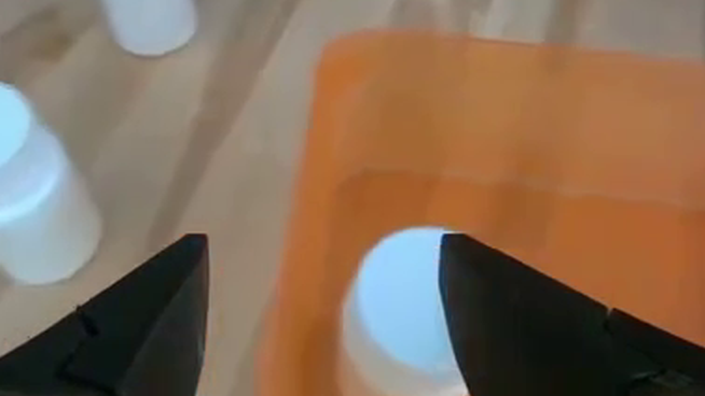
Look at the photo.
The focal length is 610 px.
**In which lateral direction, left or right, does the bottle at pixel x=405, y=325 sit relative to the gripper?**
Right.

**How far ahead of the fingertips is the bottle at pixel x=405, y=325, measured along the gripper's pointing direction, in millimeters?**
~20 millimeters.

